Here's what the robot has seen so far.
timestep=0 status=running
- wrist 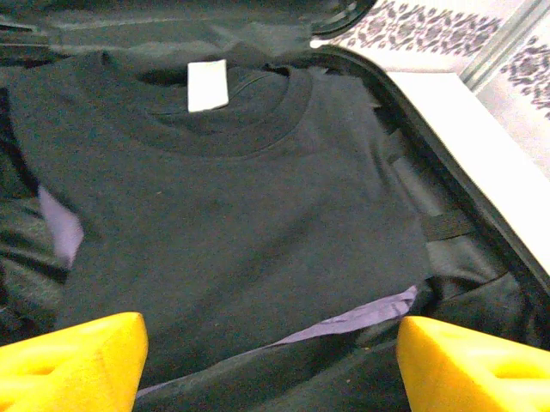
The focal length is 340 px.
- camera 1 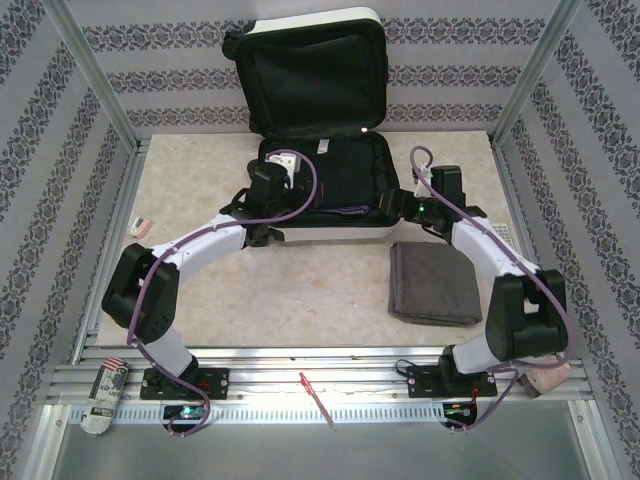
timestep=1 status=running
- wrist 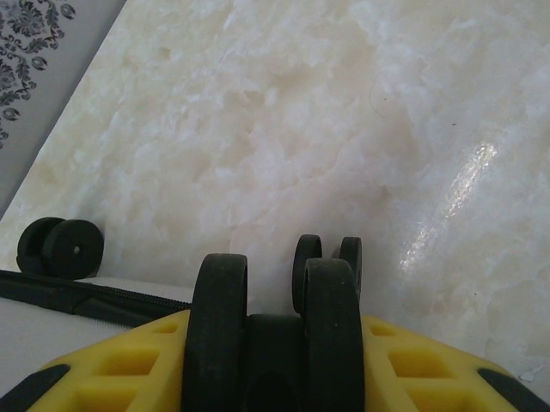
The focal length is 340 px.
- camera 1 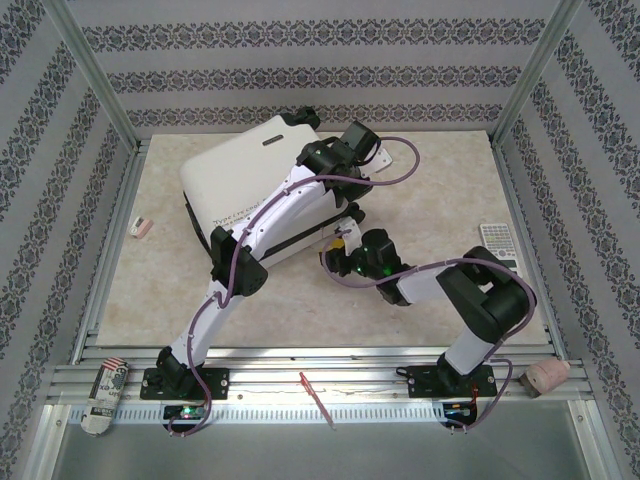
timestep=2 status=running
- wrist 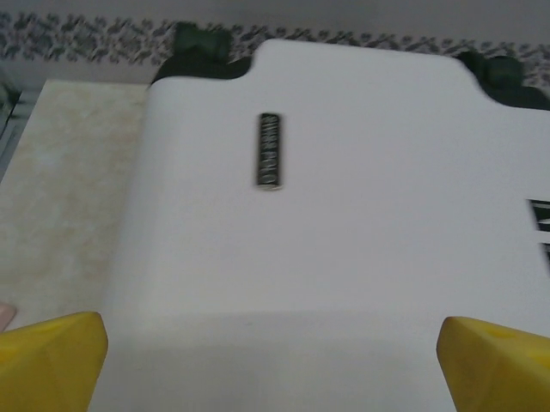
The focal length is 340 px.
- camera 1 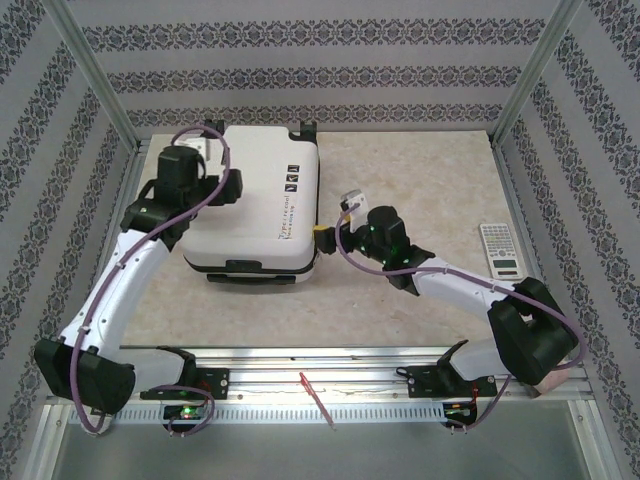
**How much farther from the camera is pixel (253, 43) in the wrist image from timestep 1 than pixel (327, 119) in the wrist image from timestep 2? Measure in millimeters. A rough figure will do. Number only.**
87

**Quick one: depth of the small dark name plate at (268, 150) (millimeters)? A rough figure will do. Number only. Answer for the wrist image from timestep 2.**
202

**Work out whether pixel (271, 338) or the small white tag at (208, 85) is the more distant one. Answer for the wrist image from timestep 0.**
small white tag at (208, 85)

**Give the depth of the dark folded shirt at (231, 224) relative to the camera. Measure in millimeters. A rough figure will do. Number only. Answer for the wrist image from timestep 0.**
216

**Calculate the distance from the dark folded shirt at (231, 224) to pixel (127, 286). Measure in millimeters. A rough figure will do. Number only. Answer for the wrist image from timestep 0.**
72

